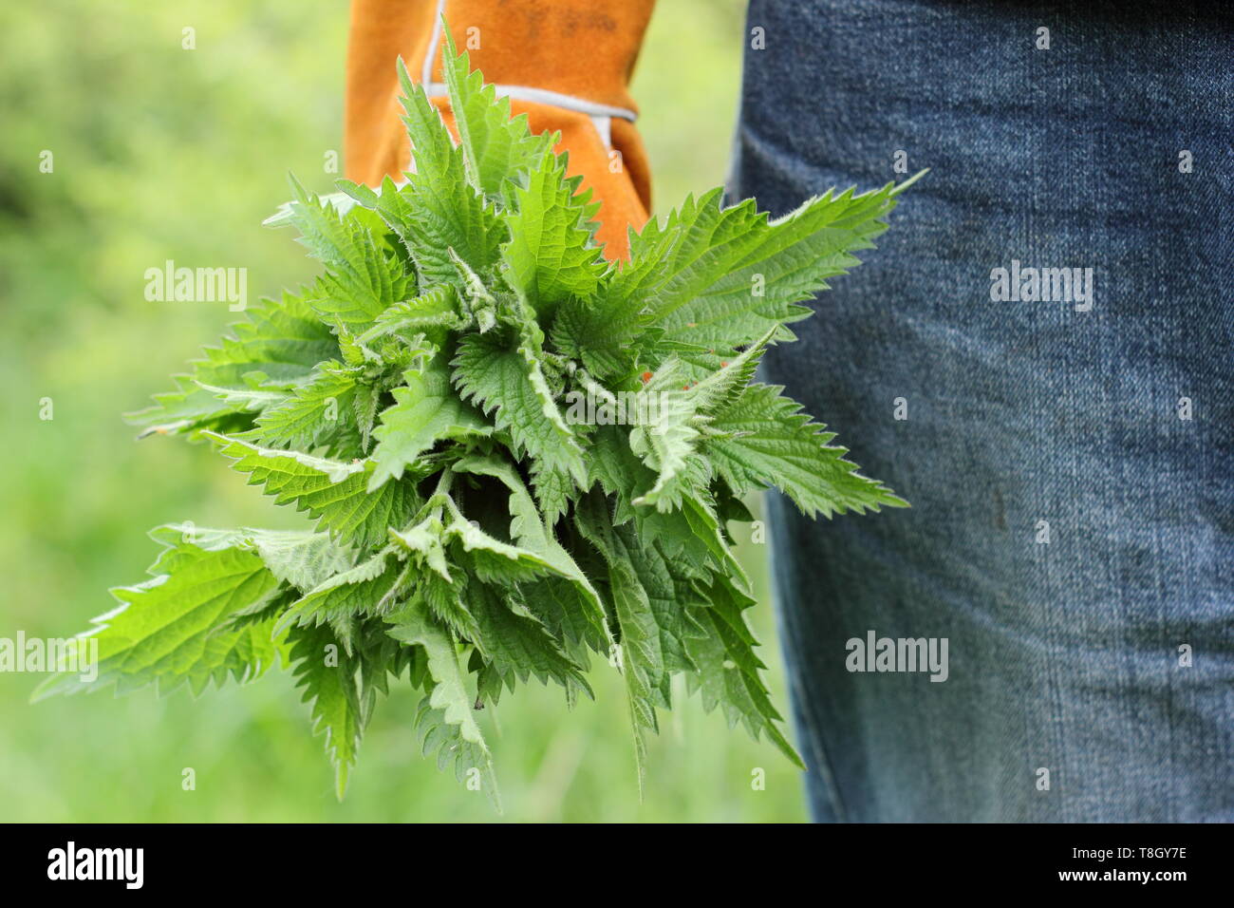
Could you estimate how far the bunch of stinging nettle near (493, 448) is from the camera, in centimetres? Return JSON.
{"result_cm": 45.2}
